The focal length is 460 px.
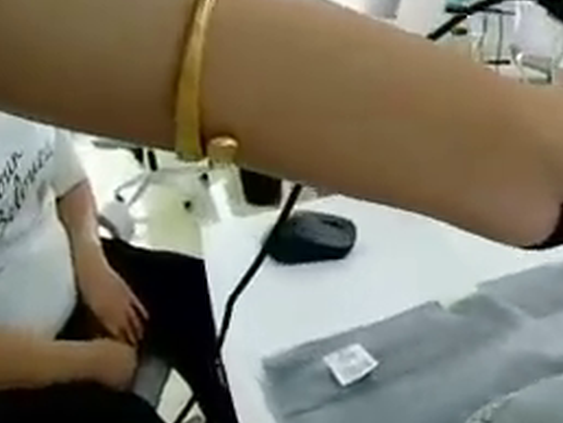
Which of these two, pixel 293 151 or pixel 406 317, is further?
pixel 406 317

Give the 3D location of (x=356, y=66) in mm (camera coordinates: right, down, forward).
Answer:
(19, -40, 123)

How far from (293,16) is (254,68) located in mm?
19

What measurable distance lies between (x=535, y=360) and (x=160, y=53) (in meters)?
0.318

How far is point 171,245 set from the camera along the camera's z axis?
2090 millimetres

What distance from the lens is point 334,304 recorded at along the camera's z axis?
400 mm

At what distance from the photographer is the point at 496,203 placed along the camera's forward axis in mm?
136

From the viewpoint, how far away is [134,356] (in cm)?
70.7

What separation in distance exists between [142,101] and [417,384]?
0.266 metres

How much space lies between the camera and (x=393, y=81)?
12.3 cm

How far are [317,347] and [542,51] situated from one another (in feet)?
10.861

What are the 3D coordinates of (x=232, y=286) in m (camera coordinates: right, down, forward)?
(-0.050, 0.071, 0.448)

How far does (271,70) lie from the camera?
0.407ft

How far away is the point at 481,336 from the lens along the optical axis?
0.328 m

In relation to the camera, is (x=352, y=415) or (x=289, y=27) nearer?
(x=289, y=27)

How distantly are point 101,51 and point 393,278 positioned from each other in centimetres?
35.4

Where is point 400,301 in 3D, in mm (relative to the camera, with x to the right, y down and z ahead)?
(102, 79, 387)

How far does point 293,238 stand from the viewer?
460 millimetres

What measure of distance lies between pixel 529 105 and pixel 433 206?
44mm

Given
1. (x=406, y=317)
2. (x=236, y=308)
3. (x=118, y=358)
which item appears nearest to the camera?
(x=406, y=317)

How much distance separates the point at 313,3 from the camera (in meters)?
0.127

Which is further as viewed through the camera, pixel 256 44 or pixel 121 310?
pixel 121 310

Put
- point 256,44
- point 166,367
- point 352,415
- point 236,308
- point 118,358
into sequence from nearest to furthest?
point 256,44
point 352,415
point 236,308
point 118,358
point 166,367
